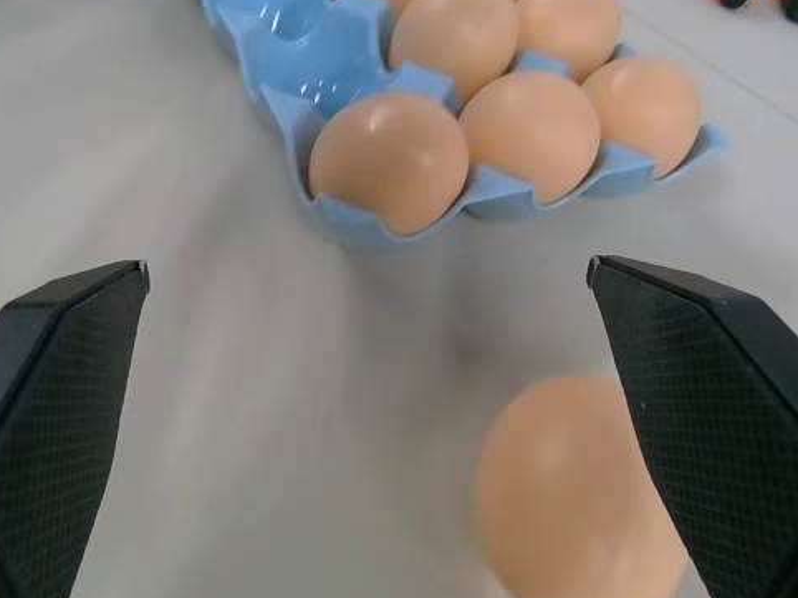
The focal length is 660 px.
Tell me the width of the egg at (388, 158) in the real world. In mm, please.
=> About 41 mm.
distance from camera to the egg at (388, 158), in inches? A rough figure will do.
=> About 7 in.
